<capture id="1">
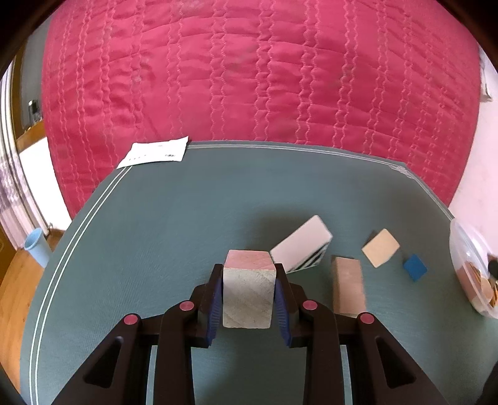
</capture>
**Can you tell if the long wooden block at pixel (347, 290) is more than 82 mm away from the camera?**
yes

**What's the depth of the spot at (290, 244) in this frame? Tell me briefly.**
Around 178 mm.

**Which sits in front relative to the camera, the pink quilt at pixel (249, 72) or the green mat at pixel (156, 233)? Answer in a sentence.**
The green mat is the nearer one.

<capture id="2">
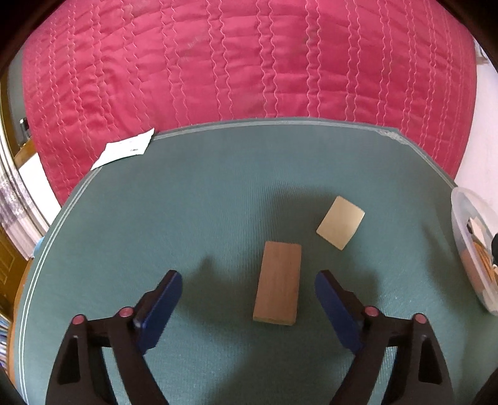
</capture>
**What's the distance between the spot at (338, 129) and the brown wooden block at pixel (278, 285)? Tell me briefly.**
Estimated: 358 mm.

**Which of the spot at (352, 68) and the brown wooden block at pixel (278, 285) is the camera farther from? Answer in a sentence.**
The spot at (352, 68) sits farther back.

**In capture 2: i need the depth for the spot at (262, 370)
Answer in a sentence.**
It's 93 mm away.

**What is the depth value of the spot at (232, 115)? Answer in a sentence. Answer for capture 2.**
The depth is 381 mm.

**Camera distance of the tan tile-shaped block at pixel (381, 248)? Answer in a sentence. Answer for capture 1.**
That's 181 mm.

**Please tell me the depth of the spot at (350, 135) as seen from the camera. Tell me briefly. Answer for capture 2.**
Close to 324 mm.

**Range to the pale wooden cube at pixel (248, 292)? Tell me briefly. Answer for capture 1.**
105 mm.

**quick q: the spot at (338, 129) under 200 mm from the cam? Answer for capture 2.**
no

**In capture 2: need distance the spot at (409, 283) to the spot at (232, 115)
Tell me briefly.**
Approximately 427 mm.

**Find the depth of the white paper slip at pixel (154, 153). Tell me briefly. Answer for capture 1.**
About 354 mm.

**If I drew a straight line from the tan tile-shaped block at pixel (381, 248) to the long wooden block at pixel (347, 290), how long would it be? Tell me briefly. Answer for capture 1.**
Close to 78 mm.

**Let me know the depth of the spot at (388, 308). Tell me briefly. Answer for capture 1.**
Around 140 mm.

